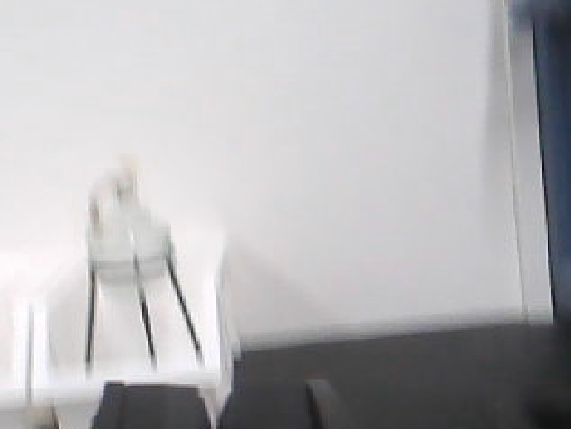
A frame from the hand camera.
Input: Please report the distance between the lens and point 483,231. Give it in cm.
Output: Approx. 90.7 cm.
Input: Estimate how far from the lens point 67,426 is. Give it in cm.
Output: Approx. 71.4 cm.
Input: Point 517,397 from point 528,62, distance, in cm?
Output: Approx. 32.2 cm.
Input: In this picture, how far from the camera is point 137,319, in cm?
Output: Approx. 83.1 cm.
